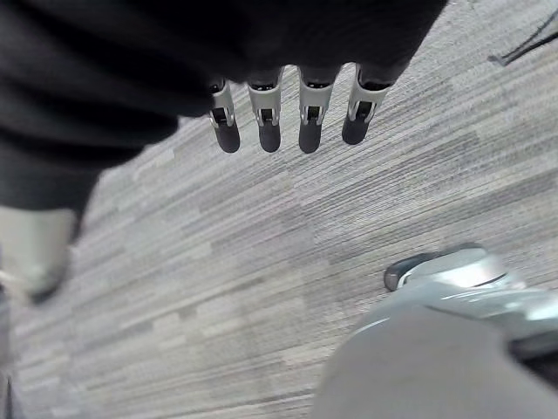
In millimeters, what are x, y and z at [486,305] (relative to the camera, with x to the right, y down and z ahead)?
(139, 57, 170)

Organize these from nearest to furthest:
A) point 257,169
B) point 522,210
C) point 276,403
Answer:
point 522,210 < point 276,403 < point 257,169

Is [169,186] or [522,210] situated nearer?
[522,210]

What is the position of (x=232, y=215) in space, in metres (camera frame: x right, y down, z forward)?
(-0.113, -0.008, 0.779)

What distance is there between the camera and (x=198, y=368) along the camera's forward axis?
2.361 feet

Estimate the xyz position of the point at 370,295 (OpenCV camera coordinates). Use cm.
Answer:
(21.2, 16.5, 56.0)

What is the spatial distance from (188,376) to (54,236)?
74.9 centimetres

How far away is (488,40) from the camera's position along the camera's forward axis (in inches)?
21.57

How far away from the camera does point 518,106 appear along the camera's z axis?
0.504 m

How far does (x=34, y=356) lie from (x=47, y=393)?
7.44 inches

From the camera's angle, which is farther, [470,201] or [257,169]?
[257,169]

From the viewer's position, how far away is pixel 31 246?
0.126 meters

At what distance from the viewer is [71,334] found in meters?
1.005

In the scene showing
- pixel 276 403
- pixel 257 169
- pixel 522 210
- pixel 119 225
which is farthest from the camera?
pixel 119 225

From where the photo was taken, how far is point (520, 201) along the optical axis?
1.560 feet

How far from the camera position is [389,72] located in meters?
0.059

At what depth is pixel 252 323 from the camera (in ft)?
2.219

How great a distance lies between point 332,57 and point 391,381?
0.161m

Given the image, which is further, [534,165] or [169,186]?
[169,186]

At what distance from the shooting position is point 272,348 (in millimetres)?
637

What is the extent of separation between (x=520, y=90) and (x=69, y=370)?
1.530 m

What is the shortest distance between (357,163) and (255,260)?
35.8cm

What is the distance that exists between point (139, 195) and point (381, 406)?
104.4cm
